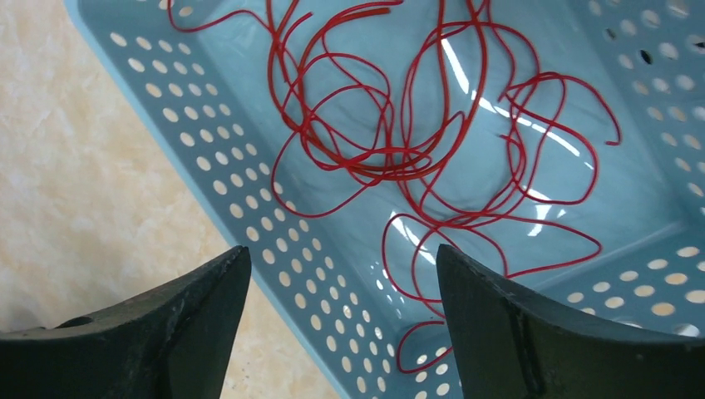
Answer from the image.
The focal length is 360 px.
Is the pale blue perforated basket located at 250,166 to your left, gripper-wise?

yes

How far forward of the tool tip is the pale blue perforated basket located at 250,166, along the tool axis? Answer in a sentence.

The forward distance from the fingertips along the gripper's axis to the pale blue perforated basket located at 250,166 is 0.078 m.

